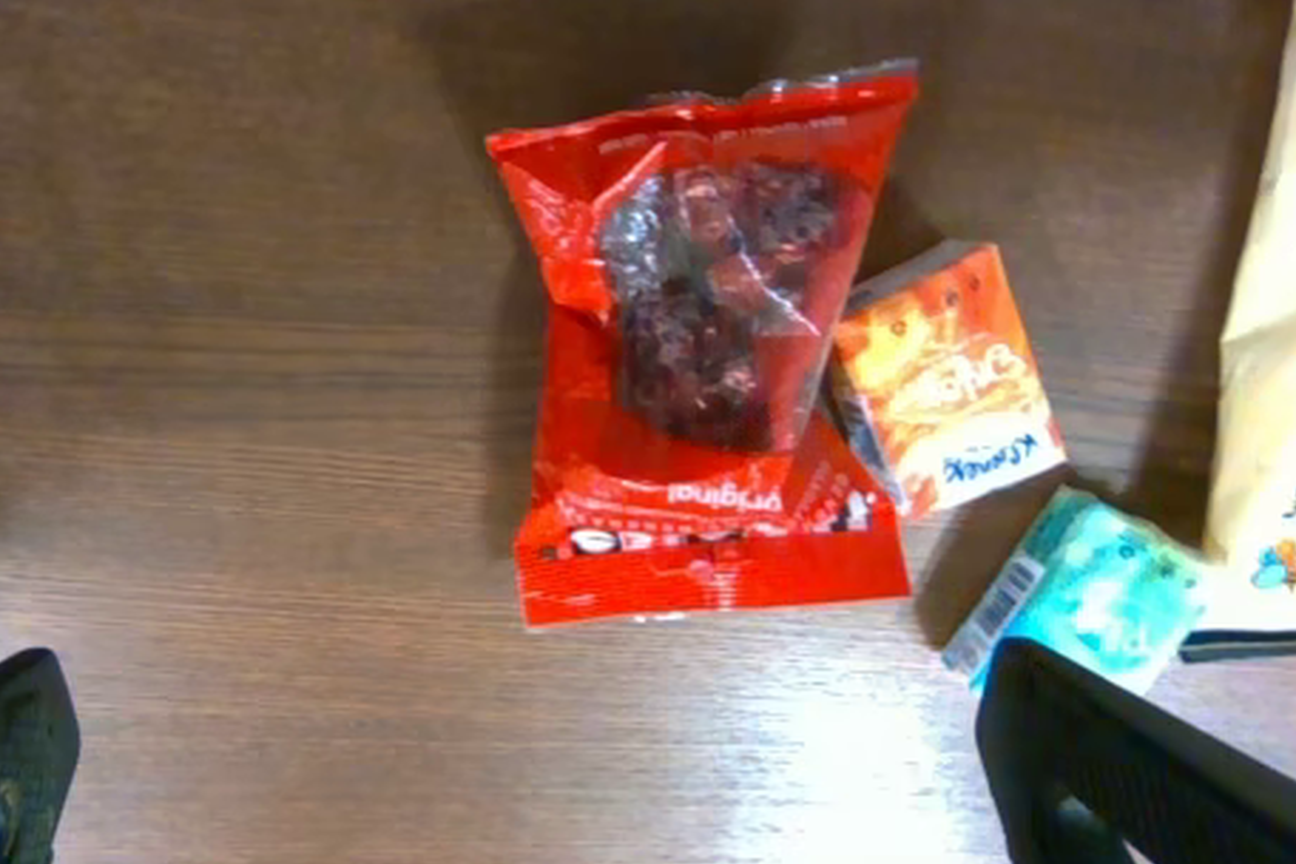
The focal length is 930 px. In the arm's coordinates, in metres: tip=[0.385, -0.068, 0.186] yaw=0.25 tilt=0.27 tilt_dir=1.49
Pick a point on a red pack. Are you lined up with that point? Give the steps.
Red pack: at (692, 200)
Going straight down, the gripper lands at: (475, 351)
Offset right in the picture ≈ 0.054 m
Offset up in the picture ≈ 0.047 m
Picture right, in the arm's axes = (cos(yaw), sin(yaw)) = (cos(0.25), sin(0.25)) = (0.969, 0.247)
Picture up, in the arm's axes = (-sin(yaw), cos(yaw)) = (-0.247, 0.969)
Move = offset right × picture right + offset up × picture up = 0.054 × (0.969, 0.247) + 0.047 × (-0.247, 0.969) = (0.041, 0.059) m
New position = tip + move = (0.385, -0.068) + (0.041, 0.059) = (0.426, -0.009) m
Distance to move = √(0.041² + 0.059²) = 0.072 m
Lined up (within 0.02 m)? 0.072 ≥ 0.02, so no
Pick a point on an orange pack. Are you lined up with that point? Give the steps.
Orange pack: at (950, 427)
Going straight down, the gripper lands at: (475, 351)
Offset right in the picture ≈ 0.142 m
Offset up in the picture ≈ -0.020 m
Picture right, in the arm's axes = (cos(yaw), sin(yaw)) = (cos(0.25), sin(0.25)) = (0.969, 0.247)
Picture up, in the arm's axes = (-sin(yaw), cos(yaw)) = (-0.247, 0.969)
Move = offset right × picture right + offset up × picture up = 0.142 × (0.969, 0.247) + (-0.020) × (-0.247, 0.969) = (0.143, 0.016) m
New position = tip + move = (0.385, -0.068) + (0.143, 0.016) = (0.528, -0.052) m
Distance to move = √(0.143² + 0.016²) = 0.144 m
Lined up (within 0.02 m)? 0.144 ≥ 0.02, so no
